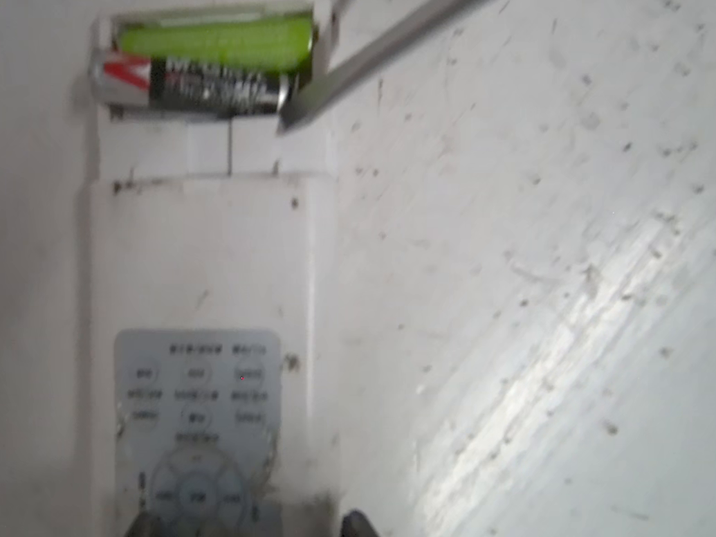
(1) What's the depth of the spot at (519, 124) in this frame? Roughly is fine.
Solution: 112 millimeters
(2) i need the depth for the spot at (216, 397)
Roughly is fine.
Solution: 94 millimeters
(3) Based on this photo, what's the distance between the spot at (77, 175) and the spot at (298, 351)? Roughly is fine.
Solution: 67 millimeters
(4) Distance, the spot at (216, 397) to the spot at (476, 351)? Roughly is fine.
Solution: 58 millimeters
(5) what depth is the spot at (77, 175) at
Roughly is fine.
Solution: 102 millimeters
